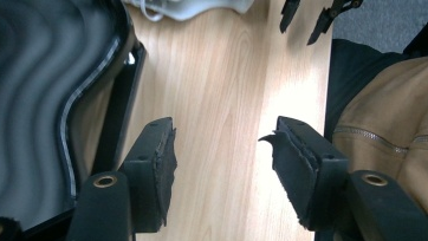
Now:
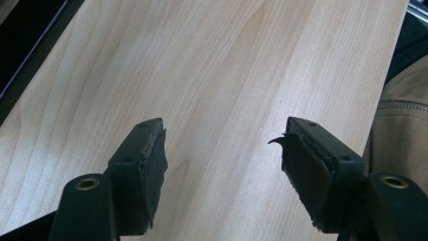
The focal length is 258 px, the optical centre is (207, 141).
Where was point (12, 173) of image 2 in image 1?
out of view
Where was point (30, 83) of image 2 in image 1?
hidden
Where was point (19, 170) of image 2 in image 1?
out of view
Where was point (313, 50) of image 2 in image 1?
[272, 121]
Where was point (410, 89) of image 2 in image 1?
[354, 115]
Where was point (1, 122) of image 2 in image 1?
hidden
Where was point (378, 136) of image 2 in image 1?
hidden
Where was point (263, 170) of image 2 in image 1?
[258, 210]
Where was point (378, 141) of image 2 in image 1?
hidden
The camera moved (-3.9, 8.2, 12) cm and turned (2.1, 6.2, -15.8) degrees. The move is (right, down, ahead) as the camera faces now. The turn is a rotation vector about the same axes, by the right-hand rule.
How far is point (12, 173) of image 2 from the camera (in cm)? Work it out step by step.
Match in image 1: out of view, so can't triangulate
Depth ≈ 17.0 cm
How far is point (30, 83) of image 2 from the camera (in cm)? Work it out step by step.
Match in image 1: hidden, so can't triangulate
Depth ≈ 18.1 cm
